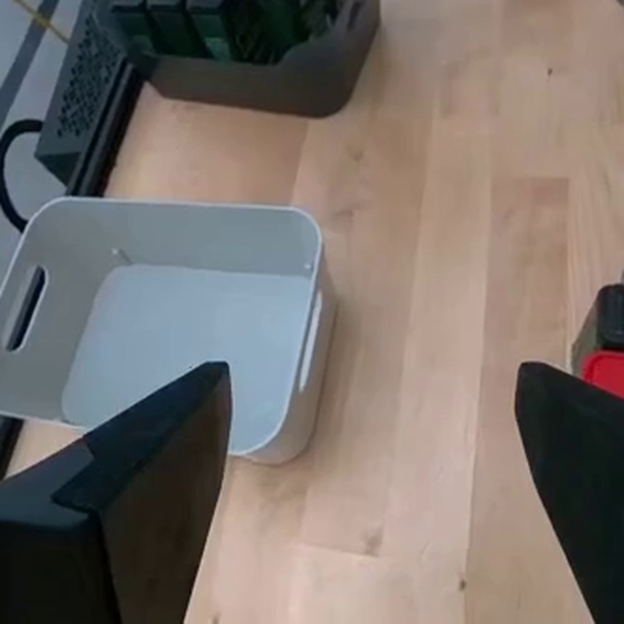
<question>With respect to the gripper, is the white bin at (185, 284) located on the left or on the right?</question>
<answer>left</answer>
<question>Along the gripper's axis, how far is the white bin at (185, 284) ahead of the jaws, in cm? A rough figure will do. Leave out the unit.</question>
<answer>31</answer>
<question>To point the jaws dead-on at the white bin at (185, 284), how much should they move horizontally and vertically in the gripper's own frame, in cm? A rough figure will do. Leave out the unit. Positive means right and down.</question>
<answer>[-10, 9]</answer>
